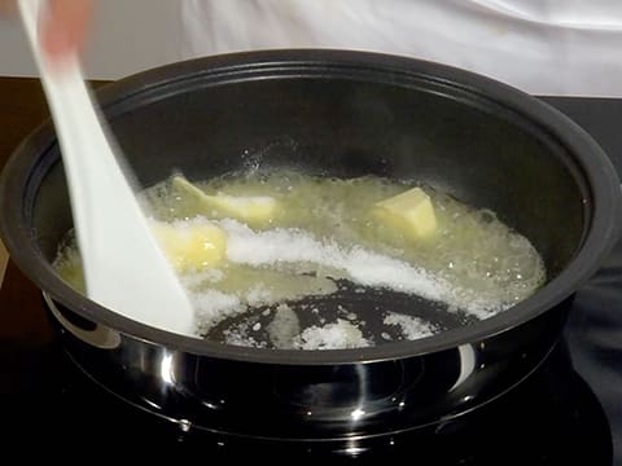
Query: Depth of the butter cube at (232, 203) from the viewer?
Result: Approximately 81.9 centimeters.
